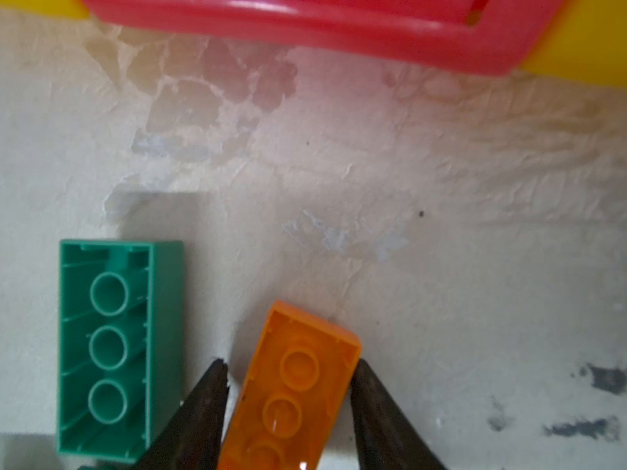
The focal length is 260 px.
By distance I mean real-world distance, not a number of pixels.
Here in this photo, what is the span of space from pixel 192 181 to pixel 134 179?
2.4 cm

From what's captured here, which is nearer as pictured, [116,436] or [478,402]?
[116,436]

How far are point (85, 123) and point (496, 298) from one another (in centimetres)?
17.0

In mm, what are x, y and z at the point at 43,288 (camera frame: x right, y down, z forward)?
(-113, 21, 100)

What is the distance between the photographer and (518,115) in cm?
10.0

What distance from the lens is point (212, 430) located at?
7.9cm

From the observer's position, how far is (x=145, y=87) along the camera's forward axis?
0.10 metres

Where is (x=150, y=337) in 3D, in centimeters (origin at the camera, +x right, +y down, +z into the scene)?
(-5.0, 2.9, 7.6)

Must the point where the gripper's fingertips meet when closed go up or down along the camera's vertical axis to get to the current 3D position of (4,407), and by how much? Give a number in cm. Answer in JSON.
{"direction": "down", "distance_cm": 1.9}

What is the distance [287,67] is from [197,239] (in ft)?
0.23

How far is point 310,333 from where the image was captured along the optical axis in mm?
87

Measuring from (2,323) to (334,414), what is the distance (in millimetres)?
140

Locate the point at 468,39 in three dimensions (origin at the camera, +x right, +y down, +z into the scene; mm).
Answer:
(37, -44, 67)

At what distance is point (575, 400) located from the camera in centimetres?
10.1

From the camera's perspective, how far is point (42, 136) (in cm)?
9.9

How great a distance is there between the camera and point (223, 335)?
0.10 m

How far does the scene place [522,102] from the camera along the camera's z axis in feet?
0.33

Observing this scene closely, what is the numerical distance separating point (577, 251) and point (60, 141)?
0.20 metres

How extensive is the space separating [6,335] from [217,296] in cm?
9.4

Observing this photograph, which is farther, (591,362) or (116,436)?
(591,362)

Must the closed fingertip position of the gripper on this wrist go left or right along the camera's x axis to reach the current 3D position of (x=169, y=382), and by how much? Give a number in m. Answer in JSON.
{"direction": "left", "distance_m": 0.040}

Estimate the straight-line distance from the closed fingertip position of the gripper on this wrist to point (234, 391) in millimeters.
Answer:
22

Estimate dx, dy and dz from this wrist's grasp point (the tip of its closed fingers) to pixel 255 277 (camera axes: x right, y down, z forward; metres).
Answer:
(-0.012, -0.034, 0.005)

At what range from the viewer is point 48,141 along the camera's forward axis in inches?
3.89
